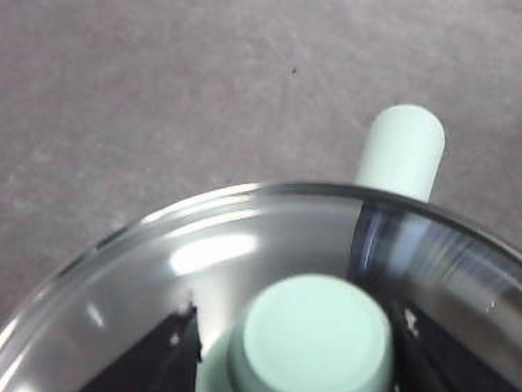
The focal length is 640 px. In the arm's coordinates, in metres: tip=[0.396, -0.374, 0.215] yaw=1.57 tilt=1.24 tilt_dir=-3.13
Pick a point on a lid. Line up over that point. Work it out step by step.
Lid: at (208, 252)
Going straight down, the gripper lands at: (300, 322)
Offset right in the image ≈ -0.029 m
Offset up in the image ≈ 0.055 m
Image right, in the arm's axes = (cos(yaw), sin(yaw)) = (cos(1.57), sin(1.57)) = (0.001, 1.000)
Image up, in the arm's axes = (-sin(yaw), cos(yaw)) = (-1.000, 0.001)
Move = offset right * image right + offset up * image up = -0.029 * (0.001, 1.000) + 0.055 * (-1.000, 0.001) = (-0.055, -0.029) m
Target = tip + move = (0.396, -0.374) + (-0.055, -0.029) = (0.341, -0.403) m
Distance to move = sqrt((-0.055)^2 + (-0.029)^2) = 0.062 m
Lined up to begin with (within 0.02 m)? 0.062 >= 0.02, so no
